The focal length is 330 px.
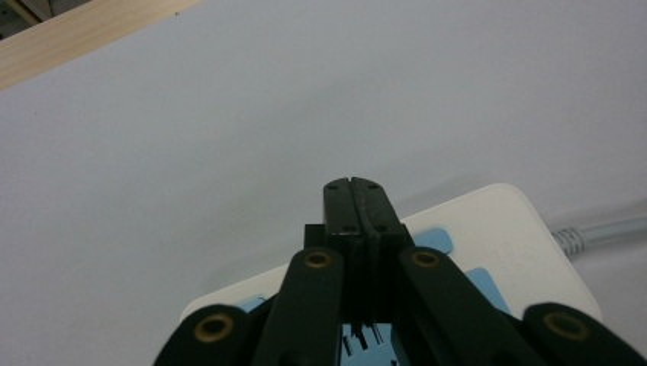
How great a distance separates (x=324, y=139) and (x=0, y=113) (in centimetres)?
24.3

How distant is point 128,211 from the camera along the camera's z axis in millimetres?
200

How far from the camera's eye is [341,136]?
0.206 m

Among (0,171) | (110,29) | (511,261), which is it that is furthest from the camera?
(110,29)

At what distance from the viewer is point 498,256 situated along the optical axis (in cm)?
14.0

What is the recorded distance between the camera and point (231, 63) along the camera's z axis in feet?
0.783

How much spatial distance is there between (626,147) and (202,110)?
25.7 cm

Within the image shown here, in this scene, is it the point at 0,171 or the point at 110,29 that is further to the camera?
the point at 110,29

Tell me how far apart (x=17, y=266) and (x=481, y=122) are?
0.289m

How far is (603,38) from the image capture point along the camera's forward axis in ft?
0.706

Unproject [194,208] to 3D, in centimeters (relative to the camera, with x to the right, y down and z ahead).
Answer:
(-7.7, 1.5, 19.7)

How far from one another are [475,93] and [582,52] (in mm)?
77

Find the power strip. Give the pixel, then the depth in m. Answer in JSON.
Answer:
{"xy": [507, 232], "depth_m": 0.143}

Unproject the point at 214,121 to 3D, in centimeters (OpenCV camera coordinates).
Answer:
(-7.3, -4.1, 22.0)

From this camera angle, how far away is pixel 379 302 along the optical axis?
0.259ft

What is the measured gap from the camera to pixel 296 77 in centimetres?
22.8

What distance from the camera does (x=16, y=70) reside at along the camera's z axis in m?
0.290

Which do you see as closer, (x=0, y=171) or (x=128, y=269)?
(x=128, y=269)
